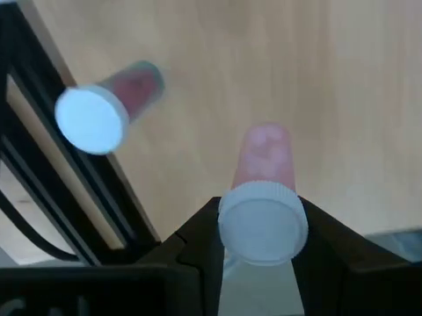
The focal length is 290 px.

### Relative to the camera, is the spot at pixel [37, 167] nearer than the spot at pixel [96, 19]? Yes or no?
No

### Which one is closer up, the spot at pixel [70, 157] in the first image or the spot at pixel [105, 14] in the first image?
The spot at pixel [105, 14] in the first image

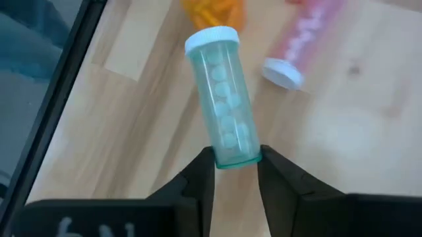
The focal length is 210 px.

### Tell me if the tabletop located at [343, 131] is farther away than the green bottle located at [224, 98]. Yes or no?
Yes

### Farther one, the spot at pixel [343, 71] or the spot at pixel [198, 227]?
The spot at pixel [343, 71]

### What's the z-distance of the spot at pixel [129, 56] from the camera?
0.166 m

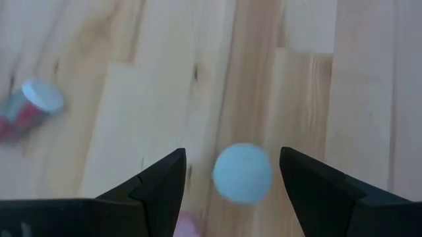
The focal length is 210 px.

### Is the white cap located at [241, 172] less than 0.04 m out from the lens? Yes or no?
No

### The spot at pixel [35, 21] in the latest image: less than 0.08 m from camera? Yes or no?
No

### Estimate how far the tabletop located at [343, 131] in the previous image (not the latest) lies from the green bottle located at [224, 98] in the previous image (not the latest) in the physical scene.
0.090 m

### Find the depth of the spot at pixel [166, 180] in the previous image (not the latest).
0.155 m

